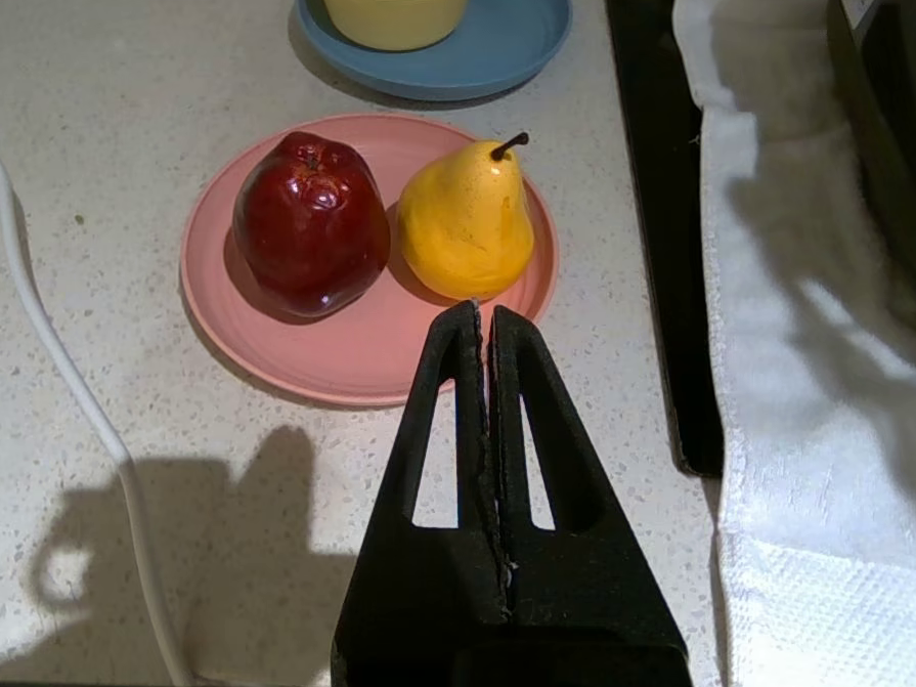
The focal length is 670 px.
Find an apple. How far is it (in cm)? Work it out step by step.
Position in the image: (311, 232)
Edge pixels: (271, 151), (354, 299)
Size in the image = sqrt((354 - 271)^2 + (299 - 151)^2) = 170 px
Physical size ≈ 8.1 cm
Depth = focal length * physical size / size in the image = 670 * 8.1 / 170 = 31.9 cm
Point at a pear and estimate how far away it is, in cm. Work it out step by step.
Position in the image: (462, 212)
Edge pixels: (398, 221), (527, 214)
Size in the image = sqrt((527 - 398)^2 + (221 - 214)^2) = 129 px
Physical size ≈ 6.6 cm
Depth = focal length * physical size / size in the image = 670 * 6.6 / 129 = 34.3 cm
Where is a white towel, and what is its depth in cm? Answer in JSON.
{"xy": [893, 506], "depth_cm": 31.8}
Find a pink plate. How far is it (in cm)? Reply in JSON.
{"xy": [343, 357], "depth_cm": 35.0}
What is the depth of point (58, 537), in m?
0.298
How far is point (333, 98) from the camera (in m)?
0.470
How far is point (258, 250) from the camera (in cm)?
31.0
